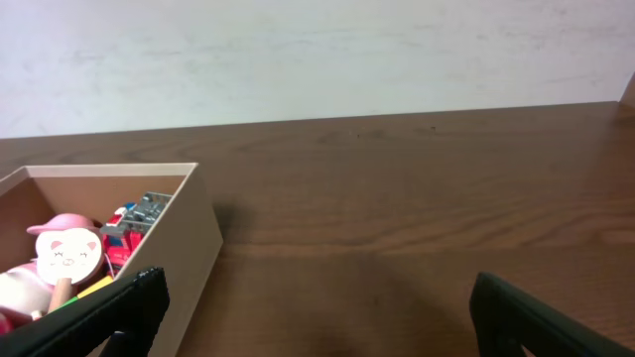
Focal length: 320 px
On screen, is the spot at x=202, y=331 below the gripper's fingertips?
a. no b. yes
b
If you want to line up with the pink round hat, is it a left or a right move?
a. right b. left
b
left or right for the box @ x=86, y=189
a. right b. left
b
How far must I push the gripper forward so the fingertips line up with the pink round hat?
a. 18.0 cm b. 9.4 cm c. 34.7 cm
a
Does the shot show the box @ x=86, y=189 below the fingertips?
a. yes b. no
b
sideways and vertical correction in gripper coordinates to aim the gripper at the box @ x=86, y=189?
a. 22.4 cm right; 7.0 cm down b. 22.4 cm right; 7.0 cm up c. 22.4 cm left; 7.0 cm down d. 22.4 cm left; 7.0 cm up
c
